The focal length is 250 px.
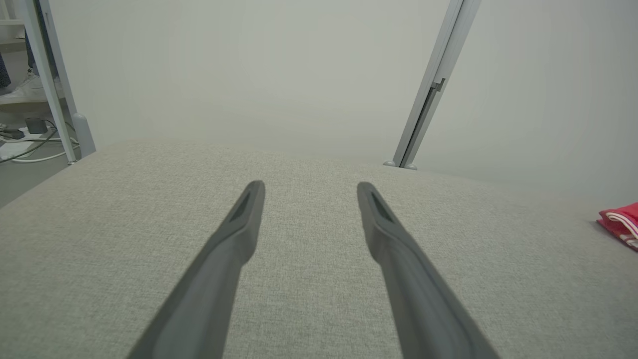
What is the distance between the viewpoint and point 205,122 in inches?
29.16

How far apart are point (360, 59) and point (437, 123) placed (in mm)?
297

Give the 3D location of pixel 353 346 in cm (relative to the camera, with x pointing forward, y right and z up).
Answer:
(17.8, 2.6, -13.0)

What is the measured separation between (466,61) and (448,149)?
0.832 feet

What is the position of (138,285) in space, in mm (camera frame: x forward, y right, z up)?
(191, -144, -92)

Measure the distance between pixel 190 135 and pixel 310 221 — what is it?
644mm

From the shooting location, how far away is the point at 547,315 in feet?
0.72

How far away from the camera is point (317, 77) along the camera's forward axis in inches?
25.97

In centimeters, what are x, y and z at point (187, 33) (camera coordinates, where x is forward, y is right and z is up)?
(61.9, -33.7, 35.7)

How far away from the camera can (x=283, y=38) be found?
616 mm

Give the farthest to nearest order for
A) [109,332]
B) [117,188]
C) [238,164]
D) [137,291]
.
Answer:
[238,164] → [117,188] → [137,291] → [109,332]

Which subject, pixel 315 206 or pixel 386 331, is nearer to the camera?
pixel 386 331

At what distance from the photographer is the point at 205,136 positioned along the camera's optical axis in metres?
0.76

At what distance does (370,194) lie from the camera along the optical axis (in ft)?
0.31

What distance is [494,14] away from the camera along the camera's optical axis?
567mm

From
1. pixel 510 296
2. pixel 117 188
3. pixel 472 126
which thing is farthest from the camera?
pixel 472 126

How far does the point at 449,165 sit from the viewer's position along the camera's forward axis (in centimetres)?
78.3

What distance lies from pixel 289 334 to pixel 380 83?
63.3 centimetres

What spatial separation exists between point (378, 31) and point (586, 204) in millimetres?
581

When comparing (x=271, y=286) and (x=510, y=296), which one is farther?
(x=510, y=296)

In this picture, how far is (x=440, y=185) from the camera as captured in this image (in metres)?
0.42

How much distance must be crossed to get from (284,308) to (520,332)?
20.6 cm

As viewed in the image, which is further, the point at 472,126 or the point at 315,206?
the point at 472,126
